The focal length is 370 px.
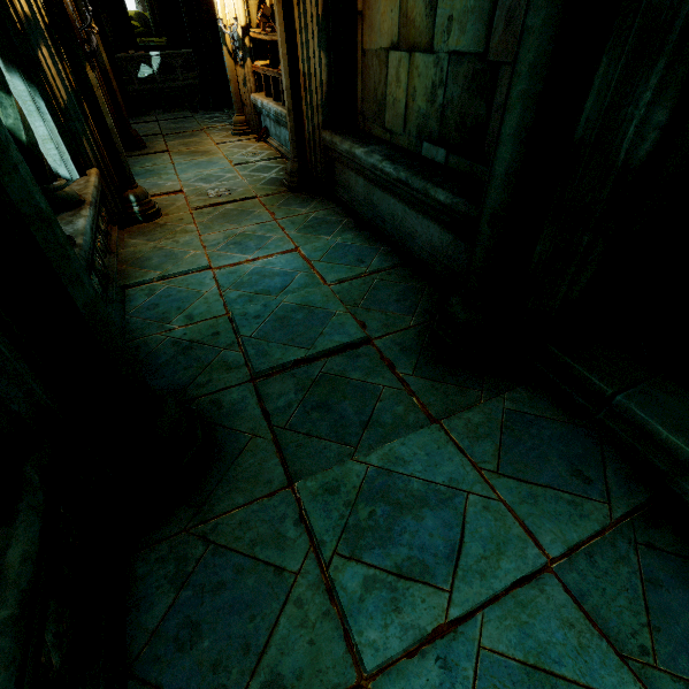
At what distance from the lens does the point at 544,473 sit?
2.12 metres

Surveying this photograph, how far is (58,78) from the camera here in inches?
146

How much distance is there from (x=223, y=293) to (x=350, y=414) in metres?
1.96

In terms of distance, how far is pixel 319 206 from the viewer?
519cm

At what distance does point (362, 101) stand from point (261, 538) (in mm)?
5088

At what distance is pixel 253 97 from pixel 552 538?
29.5ft

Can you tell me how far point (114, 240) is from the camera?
434 centimetres

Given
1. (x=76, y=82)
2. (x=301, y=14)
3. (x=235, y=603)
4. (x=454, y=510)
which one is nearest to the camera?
(x=235, y=603)

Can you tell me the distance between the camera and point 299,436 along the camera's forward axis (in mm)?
2407

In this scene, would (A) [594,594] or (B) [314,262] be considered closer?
(A) [594,594]

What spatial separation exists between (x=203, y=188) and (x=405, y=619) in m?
6.13

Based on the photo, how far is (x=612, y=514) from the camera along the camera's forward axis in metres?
1.95

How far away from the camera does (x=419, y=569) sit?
177 centimetres

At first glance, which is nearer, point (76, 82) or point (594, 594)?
point (594, 594)

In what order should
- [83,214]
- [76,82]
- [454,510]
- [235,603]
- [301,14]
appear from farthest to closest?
[301,14], [76,82], [83,214], [454,510], [235,603]

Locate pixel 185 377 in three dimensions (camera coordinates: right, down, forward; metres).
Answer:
(-1.21, 0.25, 2.78)

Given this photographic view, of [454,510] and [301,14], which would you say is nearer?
[454,510]

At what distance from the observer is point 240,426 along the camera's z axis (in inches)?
96.1

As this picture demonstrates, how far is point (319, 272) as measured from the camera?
384 cm

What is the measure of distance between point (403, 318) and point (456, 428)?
1.20 m

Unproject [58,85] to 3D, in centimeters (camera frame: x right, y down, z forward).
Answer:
(-299, -270, 370)

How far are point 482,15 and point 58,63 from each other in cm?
411

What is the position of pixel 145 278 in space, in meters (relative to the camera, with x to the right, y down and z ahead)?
(-2.08, -0.69, 3.78)
